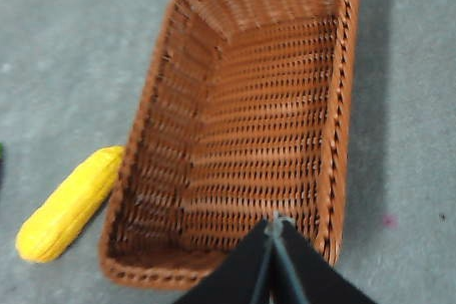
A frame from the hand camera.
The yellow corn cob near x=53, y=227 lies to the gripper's left.
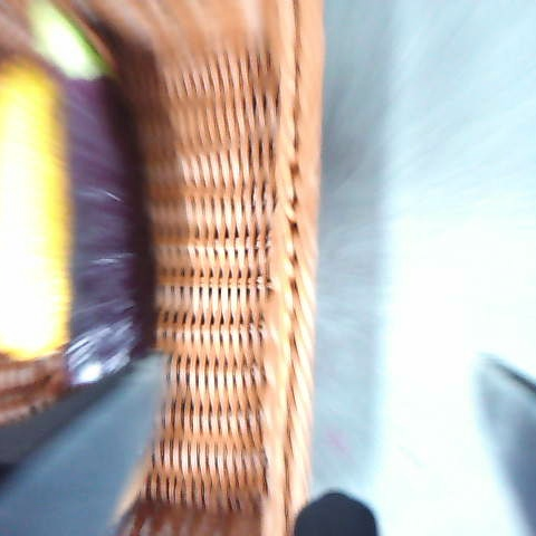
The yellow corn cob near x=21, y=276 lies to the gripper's left.
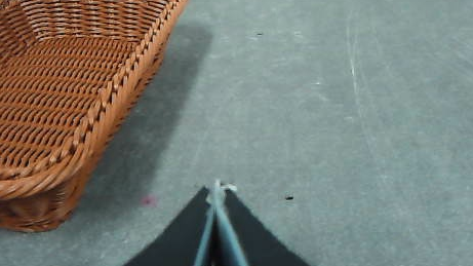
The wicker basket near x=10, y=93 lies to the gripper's left.
